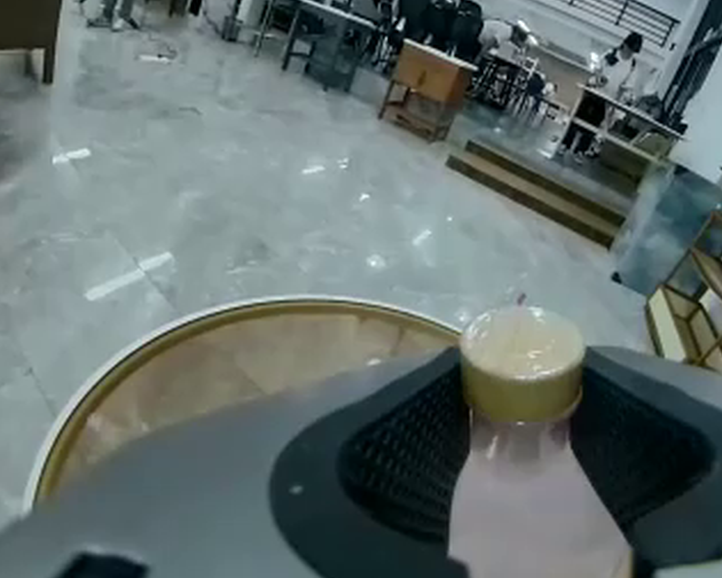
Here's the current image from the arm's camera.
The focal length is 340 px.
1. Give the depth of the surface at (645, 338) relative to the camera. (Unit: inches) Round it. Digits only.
51
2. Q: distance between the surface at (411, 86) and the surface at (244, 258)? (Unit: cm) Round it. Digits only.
217
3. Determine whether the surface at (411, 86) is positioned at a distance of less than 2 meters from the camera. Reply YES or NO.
NO
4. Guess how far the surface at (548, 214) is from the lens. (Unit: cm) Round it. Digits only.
213
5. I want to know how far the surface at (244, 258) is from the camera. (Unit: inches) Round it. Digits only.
48
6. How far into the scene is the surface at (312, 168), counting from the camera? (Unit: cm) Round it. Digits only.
182
